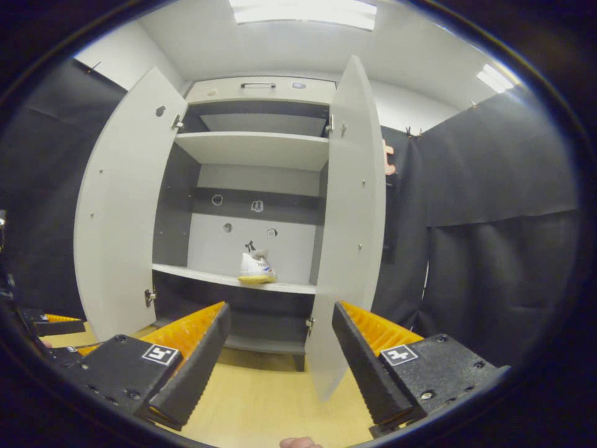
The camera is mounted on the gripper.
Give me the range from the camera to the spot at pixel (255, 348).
approximately 0.417 m
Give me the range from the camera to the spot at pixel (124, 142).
approximately 0.265 m
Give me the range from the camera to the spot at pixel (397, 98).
approximately 1.336 m
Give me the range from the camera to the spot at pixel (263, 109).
approximately 0.581 m
